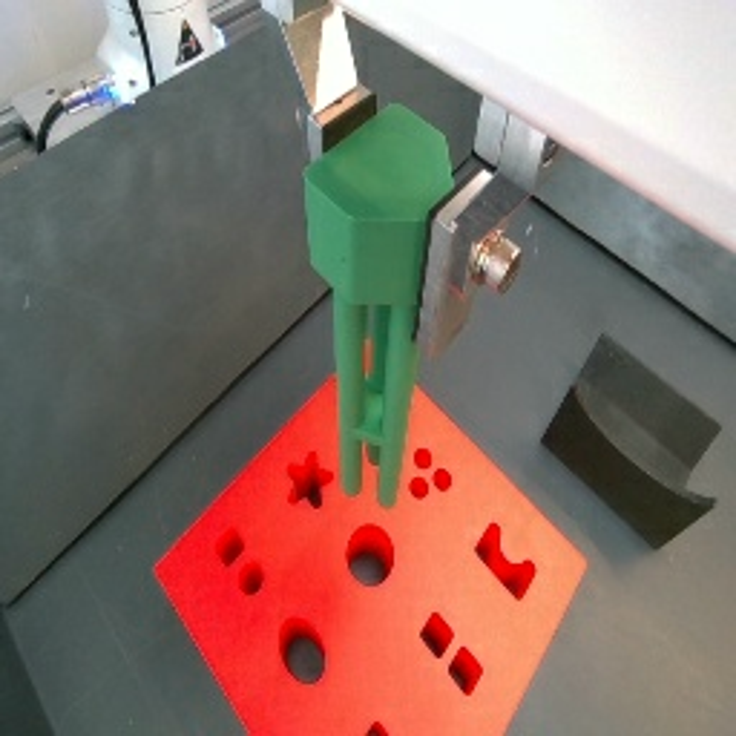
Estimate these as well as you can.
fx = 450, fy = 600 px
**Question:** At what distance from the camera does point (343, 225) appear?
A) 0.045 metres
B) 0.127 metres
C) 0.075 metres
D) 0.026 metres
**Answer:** B

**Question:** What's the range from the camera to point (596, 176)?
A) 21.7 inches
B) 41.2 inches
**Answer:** A

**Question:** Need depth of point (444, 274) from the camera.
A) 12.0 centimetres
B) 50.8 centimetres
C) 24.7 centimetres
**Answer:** A

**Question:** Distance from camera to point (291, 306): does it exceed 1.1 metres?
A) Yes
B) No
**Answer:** B

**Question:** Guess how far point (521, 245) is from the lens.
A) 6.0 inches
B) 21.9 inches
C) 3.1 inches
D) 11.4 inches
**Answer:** B

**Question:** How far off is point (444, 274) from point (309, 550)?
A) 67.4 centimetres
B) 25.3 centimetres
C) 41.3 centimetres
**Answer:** B

